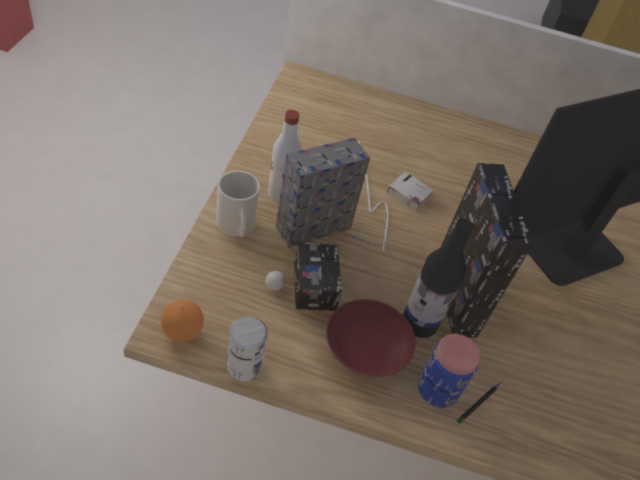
Q1. So how far is the bottle at pixel (280, 150) from the monitor at pixel (581, 185), in centimetres?
A1. 62 cm

Q2. How far away from the viewer does the bottle at pixel (280, 150) sit, in centimetres?
A2. 143 cm

Q3. what is distance of the bowl at pixel (370, 338) to the camera
Use centimetres.
A3. 133 cm

Q4. Depth comparison between the point at (446, 300) and the box at pixel (410, 191): which is farther?
A4. The box at pixel (410, 191)

Q5. Of the two, the monitor at pixel (581, 185) and the point at (509, 142), which one is farther back?
A5. The point at (509, 142)

Q6. What distance separates the box at pixel (410, 191) from the bowl at pixel (370, 338), in centimetres?
A6. 42 cm

Q7. The point at (487, 398) is how far from the camera, in centimetres?
A7. 128 cm

Q8. From the camera's point of view, is the point at (553, 178) or the point at (598, 227) farther away?
A8. The point at (598, 227)

